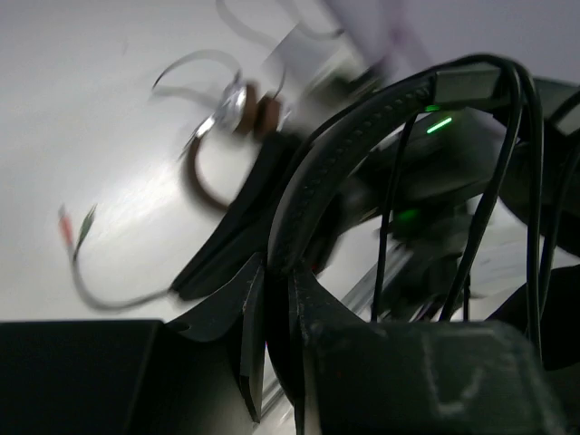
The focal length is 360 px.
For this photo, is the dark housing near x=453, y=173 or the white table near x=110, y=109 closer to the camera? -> the dark housing
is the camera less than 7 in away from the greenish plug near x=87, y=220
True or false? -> false
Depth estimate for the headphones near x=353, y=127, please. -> 10.7 cm
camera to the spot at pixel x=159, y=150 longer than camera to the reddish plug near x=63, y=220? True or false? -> true
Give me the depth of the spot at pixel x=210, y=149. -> 54.7 cm
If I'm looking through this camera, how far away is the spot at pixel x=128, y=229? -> 45.7 cm
